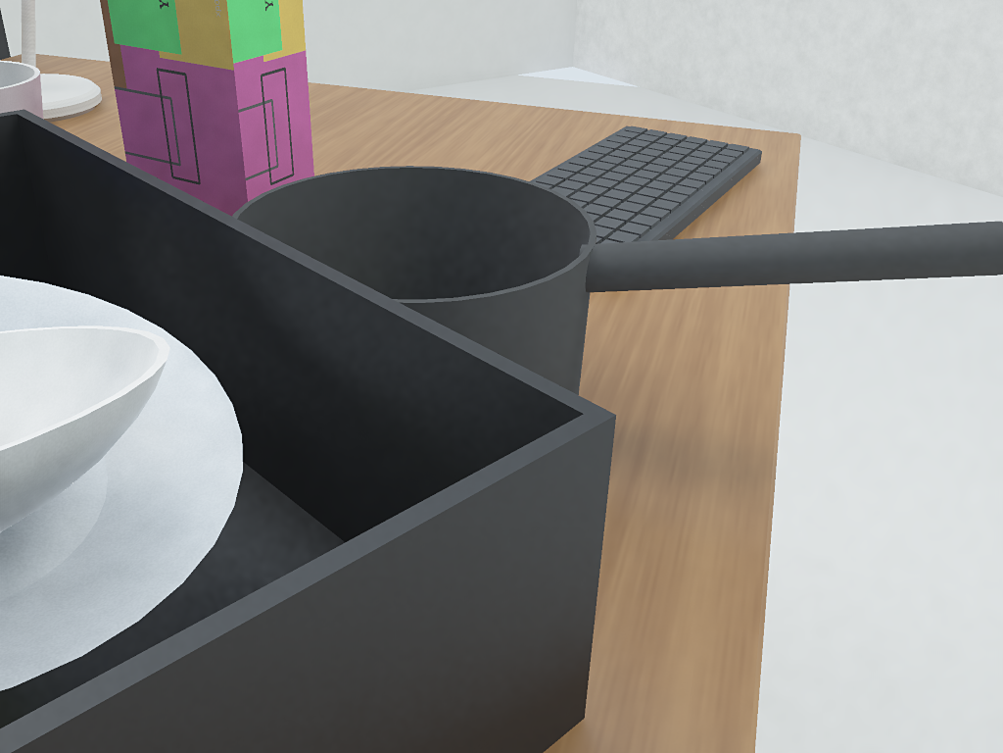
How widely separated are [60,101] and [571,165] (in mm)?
488

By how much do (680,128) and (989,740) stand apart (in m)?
1.031

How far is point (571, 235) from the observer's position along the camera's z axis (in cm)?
48.7

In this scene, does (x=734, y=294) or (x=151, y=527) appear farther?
(x=734, y=294)

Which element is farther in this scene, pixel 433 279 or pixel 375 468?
pixel 433 279

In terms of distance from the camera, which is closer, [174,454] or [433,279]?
[174,454]

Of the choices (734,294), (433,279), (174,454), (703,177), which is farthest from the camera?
(703,177)

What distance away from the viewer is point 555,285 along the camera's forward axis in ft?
1.340

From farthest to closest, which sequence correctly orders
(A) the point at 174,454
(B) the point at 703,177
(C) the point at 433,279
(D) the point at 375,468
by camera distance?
1. (B) the point at 703,177
2. (C) the point at 433,279
3. (D) the point at 375,468
4. (A) the point at 174,454

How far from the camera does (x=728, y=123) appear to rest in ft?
13.846

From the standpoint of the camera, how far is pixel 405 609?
23.2cm

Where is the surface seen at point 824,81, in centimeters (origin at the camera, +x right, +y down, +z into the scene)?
(129.7, -118.3, 392.0)

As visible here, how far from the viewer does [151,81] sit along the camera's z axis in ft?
1.858

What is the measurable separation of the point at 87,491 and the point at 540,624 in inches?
6.28

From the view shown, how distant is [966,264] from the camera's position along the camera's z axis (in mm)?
391

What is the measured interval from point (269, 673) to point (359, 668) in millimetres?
27

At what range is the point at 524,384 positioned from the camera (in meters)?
0.281

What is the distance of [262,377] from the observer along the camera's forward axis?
1.313 feet

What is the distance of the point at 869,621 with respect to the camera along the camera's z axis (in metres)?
1.604

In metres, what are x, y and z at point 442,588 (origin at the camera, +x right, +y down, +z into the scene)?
(-0.015, 0.052, 0.239)

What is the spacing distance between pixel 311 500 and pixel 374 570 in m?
0.194

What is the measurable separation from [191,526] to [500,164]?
1.930 feet

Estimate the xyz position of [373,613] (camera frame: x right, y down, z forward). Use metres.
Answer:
(-0.029, 0.054, 0.224)
